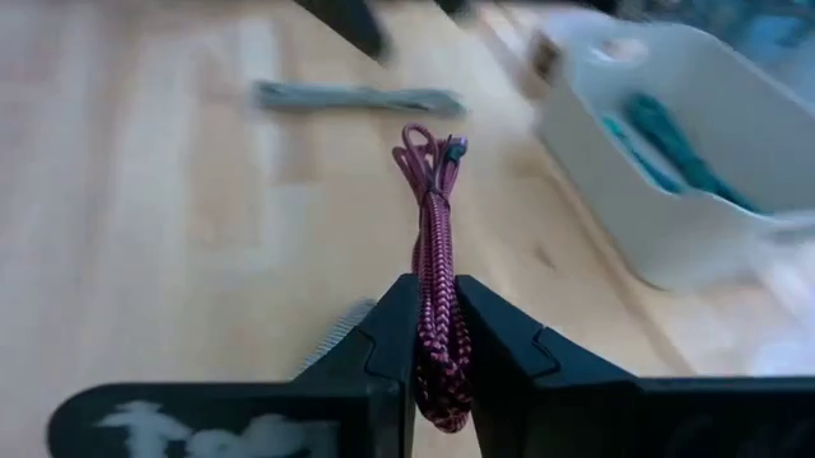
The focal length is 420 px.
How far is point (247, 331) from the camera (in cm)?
20.9
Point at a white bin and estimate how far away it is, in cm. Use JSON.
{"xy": [685, 235], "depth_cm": 22.8}
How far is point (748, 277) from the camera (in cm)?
28.1
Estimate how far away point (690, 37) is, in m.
0.334
